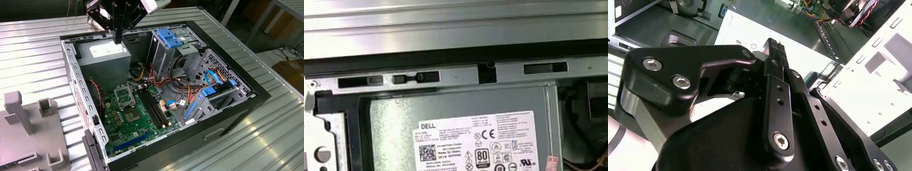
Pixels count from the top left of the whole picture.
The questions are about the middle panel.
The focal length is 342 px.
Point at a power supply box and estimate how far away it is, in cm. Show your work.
Pixel: (466, 151)
Opposite edges: (373, 158), (560, 141)
Apparent size = √((560 - 373)² + (158 - 141)²) = 188 px
Physical size ≈ 11.8 cm
Distance = focal length × physical size / apparent size = 342 × 11.8 / 188 = 21.5 cm
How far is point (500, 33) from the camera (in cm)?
37.2
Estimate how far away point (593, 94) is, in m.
0.222
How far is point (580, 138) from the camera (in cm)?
37.0
